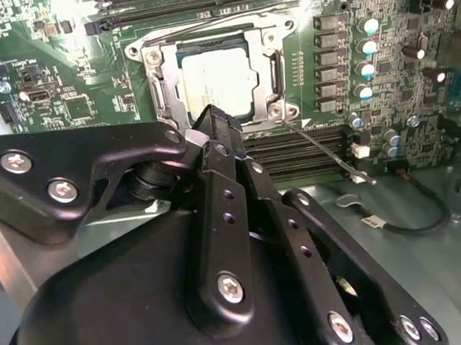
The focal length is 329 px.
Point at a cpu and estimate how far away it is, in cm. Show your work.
Location: (217, 81)
Endpoints: (184, 86), (256, 80)
Size in pixels = √((256 − 184)² + (86 − 80)²) = 72 px
Actual size ≈ 4.5 cm
Depth = focal length × actual size ÷ size in pixels = 329 × 4.5 ÷ 72 = 20.6 cm
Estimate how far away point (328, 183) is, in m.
0.248
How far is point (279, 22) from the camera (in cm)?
19.2
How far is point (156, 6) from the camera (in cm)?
18.7
